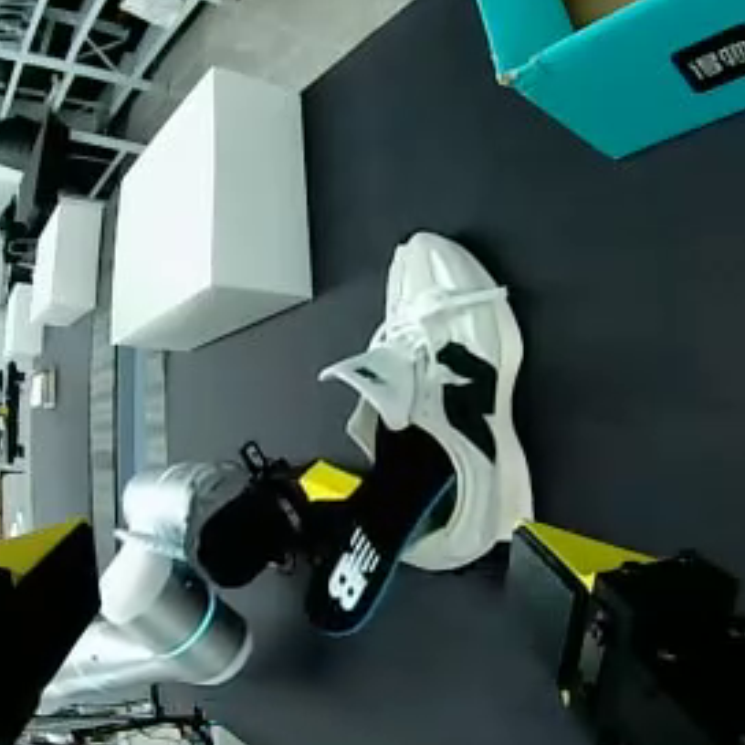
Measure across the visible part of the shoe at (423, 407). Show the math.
Real size ≈ 14.7 cm
Opposite edges: (355, 439), (519, 363)
Size in the image = √((519 − 355)² + (439 − 363)²) = 181 px
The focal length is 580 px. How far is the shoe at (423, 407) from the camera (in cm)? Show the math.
Distance from the camera = focal length × real size / size in the image = 580 × 14.7 / 181 = 47.1 cm
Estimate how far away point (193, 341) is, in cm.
91.2
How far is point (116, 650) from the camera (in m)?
0.531
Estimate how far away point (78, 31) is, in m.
3.435
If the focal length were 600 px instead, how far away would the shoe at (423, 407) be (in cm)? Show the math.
Distance from the camera = focal length × real size / size in the image = 600 × 14.7 / 181 = 48.7 cm
